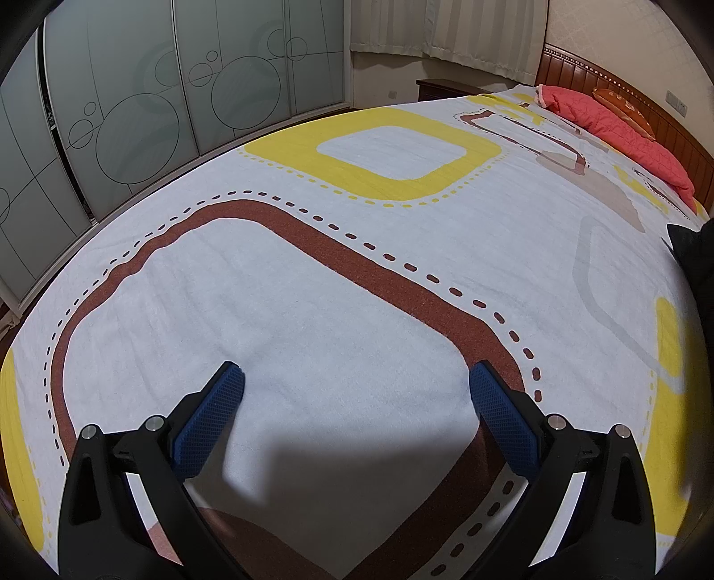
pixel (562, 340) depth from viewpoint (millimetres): 114
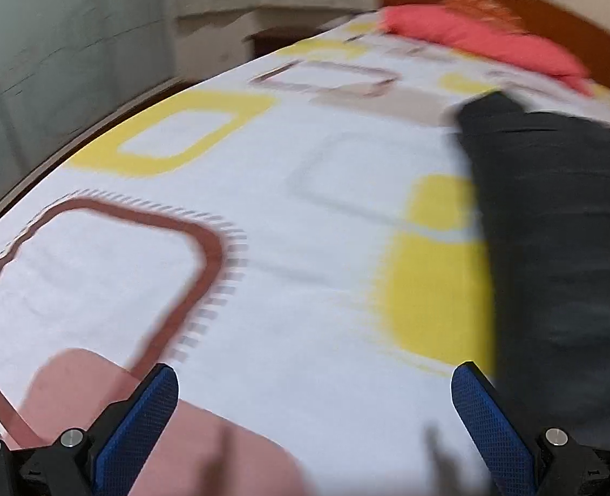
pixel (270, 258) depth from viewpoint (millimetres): 230
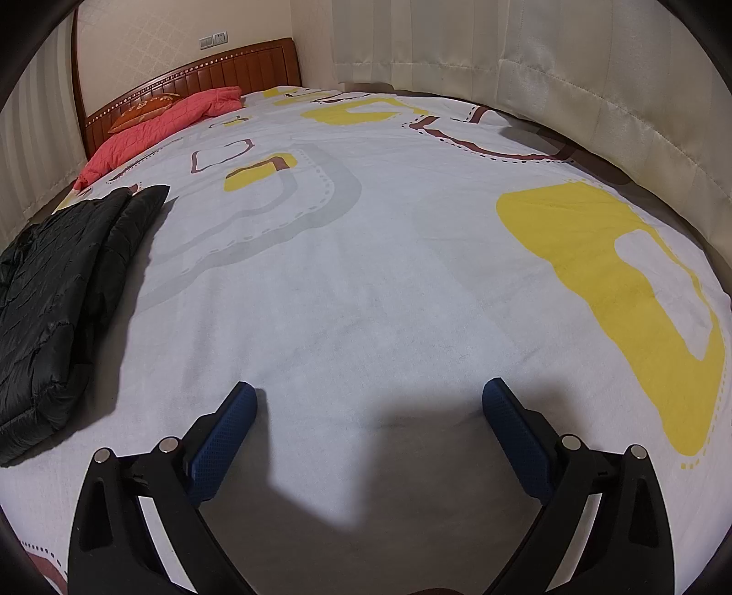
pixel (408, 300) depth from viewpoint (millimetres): 136
